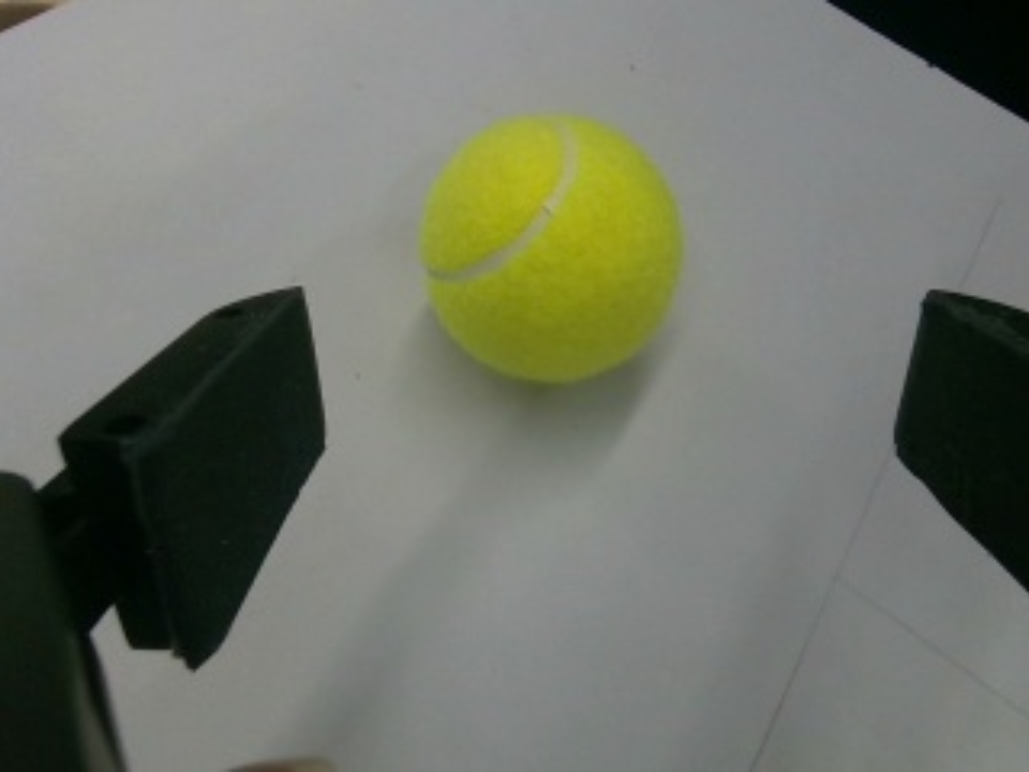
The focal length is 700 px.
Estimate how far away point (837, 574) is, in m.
0.192
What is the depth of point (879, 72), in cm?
30.6
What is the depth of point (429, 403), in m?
0.188
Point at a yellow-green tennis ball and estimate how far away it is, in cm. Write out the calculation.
Position in the image: (548, 246)
Edge pixels: (551, 117), (551, 381)
Apparent size = 381 - 117 = 264 px
Actual size: about 6.2 cm
Depth = focal length * actual size / apparent size = 700 * 6.2 / 264 = 16.4 cm
